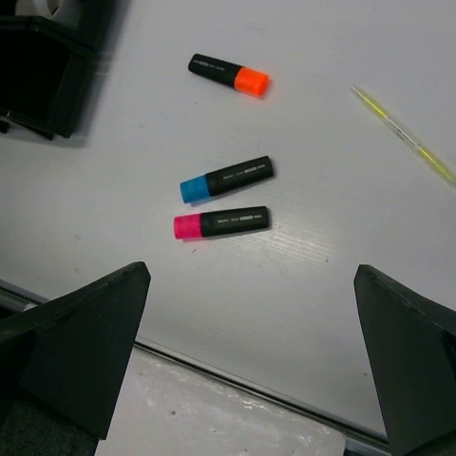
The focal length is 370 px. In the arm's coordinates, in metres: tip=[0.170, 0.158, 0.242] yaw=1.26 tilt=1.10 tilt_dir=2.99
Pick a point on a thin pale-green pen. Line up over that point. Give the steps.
Thin pale-green pen: at (400, 130)
Where the gripper would land: (332, 290)
Error right in the picture ≈ 0.073 m
Error up in the picture ≈ 0.156 m
Picture right, in the arm's axes = (cos(yaw), sin(yaw)) = (cos(1.26), sin(1.26)) = (0.306, 0.952)
Picture up, in the arm's axes = (-sin(yaw), cos(yaw)) = (-0.952, 0.306)
Move = error right × picture right + error up × picture up = 0.073 × (0.306, 0.952) + 0.156 × (-0.952, 0.306) = (-0.126, 0.117) m
Target = tip + move = (0.170, 0.158) + (-0.126, 0.117) = (0.044, 0.275) m
Length of the move = √((-0.126)² + 0.117²) = 0.172 m
Lined up before moving (within 0.02 m)? 0.172 ≥ 0.02, so no
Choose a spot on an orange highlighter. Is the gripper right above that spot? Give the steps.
Orange highlighter: at (243, 80)
Where the gripper would land: (332, 290)
Error right in the picture ≈ -0.087 m
Error up in the picture ≈ 0.232 m
Picture right, in the arm's axes = (cos(yaw), sin(yaw)) = (cos(1.26), sin(1.26)) = (0.306, 0.952)
Picture up, in the arm's axes = (-sin(yaw), cos(yaw)) = (-0.952, 0.306)
Move = error right × picture right + error up × picture up = -0.087 × (0.306, 0.952) + 0.232 × (-0.952, 0.306) = (-0.247, -0.012) m
Target = tip + move = (0.170, 0.158) + (-0.247, -0.012) = (-0.077, 0.146) m
Length of the move = √((-0.247)² + (-0.012)²) = 0.247 m
Lined up (within 0.02 m)? 0.247 ≥ 0.02, so no
